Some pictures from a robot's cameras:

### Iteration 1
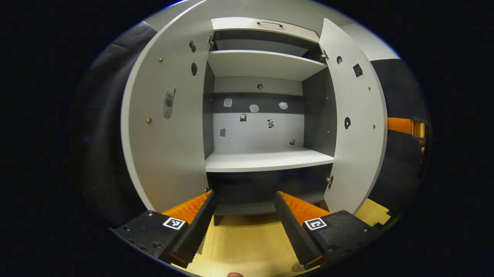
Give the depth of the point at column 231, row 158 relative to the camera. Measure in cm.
about 43.8 cm

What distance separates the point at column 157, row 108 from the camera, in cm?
about 12.3 cm

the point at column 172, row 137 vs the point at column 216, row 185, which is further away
the point at column 216, row 185


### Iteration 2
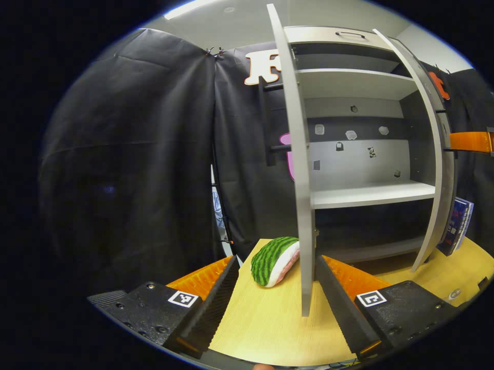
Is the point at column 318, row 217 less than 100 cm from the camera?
yes

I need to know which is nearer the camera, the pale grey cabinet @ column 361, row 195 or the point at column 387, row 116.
the pale grey cabinet @ column 361, row 195

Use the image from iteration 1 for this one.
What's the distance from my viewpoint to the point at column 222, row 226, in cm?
about 38.1 cm

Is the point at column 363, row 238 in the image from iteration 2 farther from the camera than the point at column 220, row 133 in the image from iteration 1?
no

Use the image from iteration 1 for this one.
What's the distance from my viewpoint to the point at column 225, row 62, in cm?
about 39.3 cm

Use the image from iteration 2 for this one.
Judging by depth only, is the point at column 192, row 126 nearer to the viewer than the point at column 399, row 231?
no

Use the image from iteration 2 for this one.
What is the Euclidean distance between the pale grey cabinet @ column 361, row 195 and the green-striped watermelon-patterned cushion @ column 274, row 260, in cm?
about 34.5 cm

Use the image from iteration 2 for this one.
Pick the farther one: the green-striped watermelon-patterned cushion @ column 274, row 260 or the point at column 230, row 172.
the point at column 230, row 172

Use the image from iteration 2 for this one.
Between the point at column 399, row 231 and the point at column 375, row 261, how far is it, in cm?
about 15.5 cm

